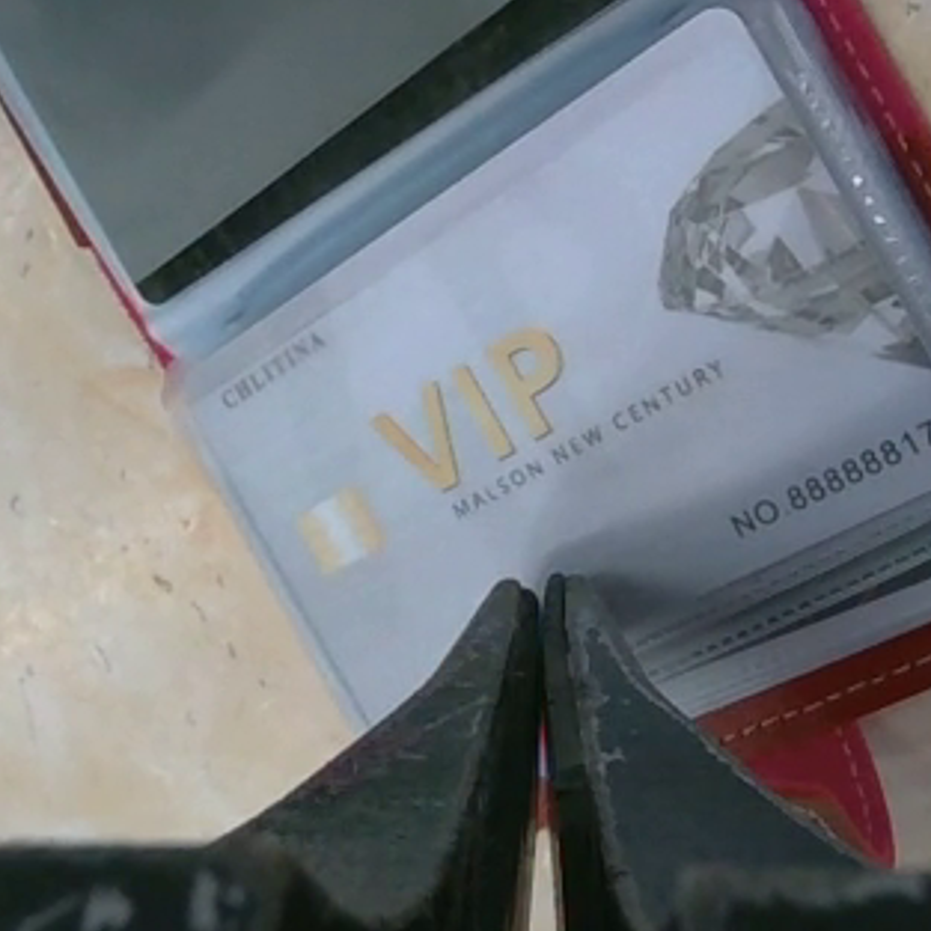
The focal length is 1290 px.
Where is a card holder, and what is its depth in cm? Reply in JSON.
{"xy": [825, 284], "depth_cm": 13.0}
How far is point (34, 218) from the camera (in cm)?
18.6
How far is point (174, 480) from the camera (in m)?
0.190
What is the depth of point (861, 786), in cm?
15.9
